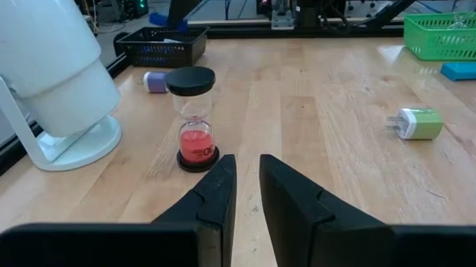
Q1. If a detector's box for the green-and-white plug landed squarely on the hourglass, is the box displaced to the left or right of where it belongs?
(A) right
(B) left
A1. B

Q2. To crop the tall white cylinder at <36, 52> out of the photo while keeping the green-and-white plug, which edge should you trim from: bottom or top?
(A) top
(B) bottom
A2. A

Q3. Sorting by position in the frame with the lowest in the image listed first, which of the hourglass or the tall white cylinder at <36, 52> comes first?
(A) the tall white cylinder
(B) the hourglass
A3. B

Q4. Counting pixel columns from the left edge, does the tall white cylinder at <36, 52> come after the middle column?
(A) yes
(B) no
A4. B

Q5. Sweeping across the image from its left edge, which of the tall white cylinder at <36, 52> or the green-and-white plug would the gripper draw level with first?
(A) the green-and-white plug
(B) the tall white cylinder
A5. B

